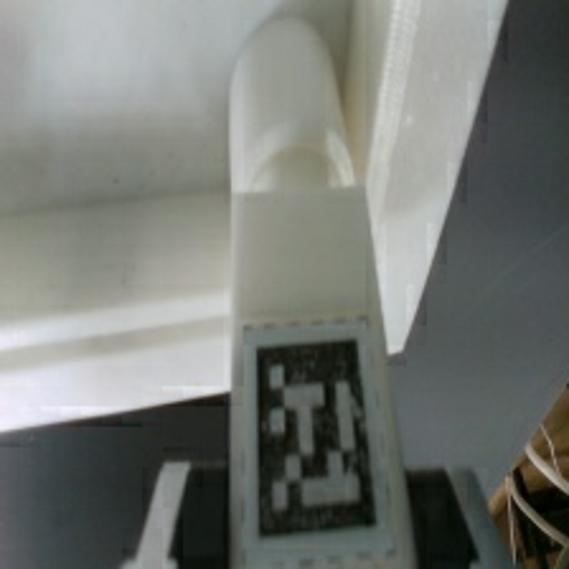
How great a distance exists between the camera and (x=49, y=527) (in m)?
0.240

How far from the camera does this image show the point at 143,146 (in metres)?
0.123

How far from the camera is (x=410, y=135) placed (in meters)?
0.103

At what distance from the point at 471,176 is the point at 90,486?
0.211m

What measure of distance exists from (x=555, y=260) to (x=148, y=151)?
180mm

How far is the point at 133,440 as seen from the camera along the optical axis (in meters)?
0.208

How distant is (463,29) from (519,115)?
68 millimetres

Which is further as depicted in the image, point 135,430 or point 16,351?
point 135,430

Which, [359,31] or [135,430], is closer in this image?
[359,31]

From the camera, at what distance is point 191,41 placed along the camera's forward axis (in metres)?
0.110

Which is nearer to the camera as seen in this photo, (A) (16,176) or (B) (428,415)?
(A) (16,176)

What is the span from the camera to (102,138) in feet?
0.394

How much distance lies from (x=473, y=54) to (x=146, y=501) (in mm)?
223

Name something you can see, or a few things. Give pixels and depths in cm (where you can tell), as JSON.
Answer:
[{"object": "panel", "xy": [128, 229], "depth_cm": 12.8}, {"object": "leg", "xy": [311, 306]}]

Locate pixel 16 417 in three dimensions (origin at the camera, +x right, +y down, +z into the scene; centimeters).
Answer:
(-8.6, 2.5, 12.7)

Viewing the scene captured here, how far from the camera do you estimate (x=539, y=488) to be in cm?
227.7

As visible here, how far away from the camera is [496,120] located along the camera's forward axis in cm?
14.2

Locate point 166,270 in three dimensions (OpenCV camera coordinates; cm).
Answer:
(-3.7, -0.2, 12.3)
